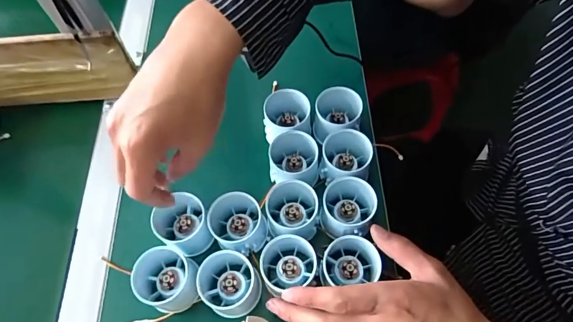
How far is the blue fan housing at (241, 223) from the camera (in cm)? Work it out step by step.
Edge pixels: (244, 192), (244, 255)
Actual span ≈ 6.4 cm
Span in pixels = 255 - 192 = 63 px
Focal length ≈ 390 px
Distance from the camera = focal length * actual span / span in pixels = 390 * 6.4 / 63 = 39.6 cm
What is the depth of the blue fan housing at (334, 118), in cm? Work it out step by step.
Edge pixels: (321, 91), (321, 144)
Actual span ≈ 6.1 cm
Span in pixels = 144 - 91 = 53 px
Distance from the camera = focal length * actual span / span in pixels = 390 * 6.1 / 53 = 44.9 cm
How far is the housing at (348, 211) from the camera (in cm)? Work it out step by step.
Edge pixels: (348, 176), (348, 234)
Actual span ≈ 5.9 cm
Span in pixels = 234 - 176 = 58 px
Distance from the camera = focal length * actual span / span in pixels = 390 * 5.9 / 58 = 39.7 cm
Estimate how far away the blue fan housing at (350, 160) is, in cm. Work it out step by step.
Edge pixels: (363, 133), (325, 184)
Actual span ≈ 6.8 cm
Span in pixels = sqrt((363 - 325)^2 + (184 - 133)^2) = 64 px
Distance from the camera = focal length * actual span / span in pixels = 390 * 6.8 / 64 = 41.4 cm
